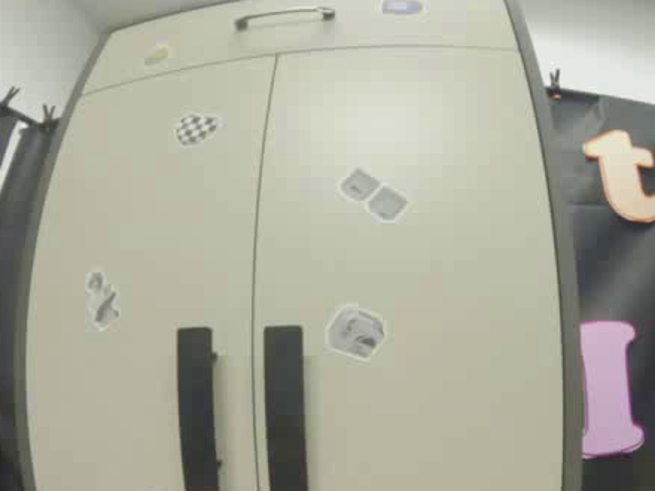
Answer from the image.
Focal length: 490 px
the black vertical handles at x=285, y=412 camera depth: 34.3 centimeters
depth to point x=224, y=179: 45.3 centimeters
point x=506, y=149 range from camera: 42.1 centimeters
point x=195, y=438 camera range: 34.1 centimeters
distance from the black vertical handles at x=285, y=412 to point x=302, y=338: 6.7 centimeters
